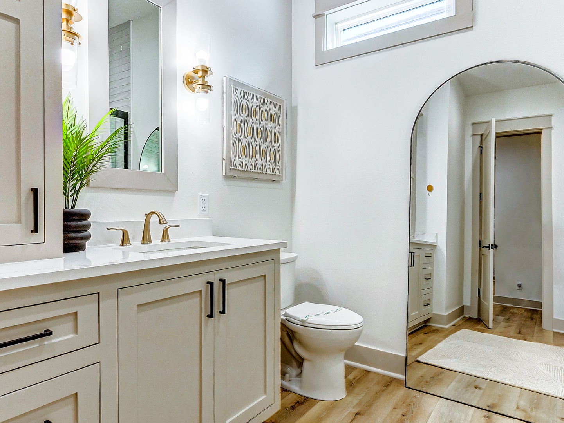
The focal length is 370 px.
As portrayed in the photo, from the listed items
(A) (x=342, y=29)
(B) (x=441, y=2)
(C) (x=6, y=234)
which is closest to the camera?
(C) (x=6, y=234)

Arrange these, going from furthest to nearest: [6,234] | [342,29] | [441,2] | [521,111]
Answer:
[342,29], [441,2], [521,111], [6,234]

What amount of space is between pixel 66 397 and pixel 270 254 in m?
0.93

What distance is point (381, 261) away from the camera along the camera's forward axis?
239 centimetres

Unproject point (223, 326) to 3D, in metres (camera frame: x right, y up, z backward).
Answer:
(-0.23, -0.44, -1.40)

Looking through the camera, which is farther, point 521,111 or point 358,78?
point 358,78

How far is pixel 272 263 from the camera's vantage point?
5.55 ft

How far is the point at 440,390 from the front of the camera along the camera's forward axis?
6.71 feet

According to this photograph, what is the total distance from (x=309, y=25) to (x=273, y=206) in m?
1.38

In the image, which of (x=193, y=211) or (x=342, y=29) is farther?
(x=342, y=29)

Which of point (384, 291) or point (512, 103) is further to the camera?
point (384, 291)

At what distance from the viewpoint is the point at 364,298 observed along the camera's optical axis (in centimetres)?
245

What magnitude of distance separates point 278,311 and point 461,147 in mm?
1385

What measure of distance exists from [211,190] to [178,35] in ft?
2.73

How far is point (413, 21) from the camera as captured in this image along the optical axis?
2.39 m

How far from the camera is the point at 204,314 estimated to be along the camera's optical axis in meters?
1.33

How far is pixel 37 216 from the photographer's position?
1.03m

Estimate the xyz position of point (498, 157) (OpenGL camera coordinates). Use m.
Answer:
(1.18, 0.29, -2.00)

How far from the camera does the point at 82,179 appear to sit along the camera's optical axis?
135 centimetres

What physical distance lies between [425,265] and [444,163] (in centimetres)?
62

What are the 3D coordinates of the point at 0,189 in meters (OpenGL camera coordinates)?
(-0.75, 0.06, -0.97)

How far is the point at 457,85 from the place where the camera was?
6.94 ft

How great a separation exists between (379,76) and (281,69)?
0.73 meters
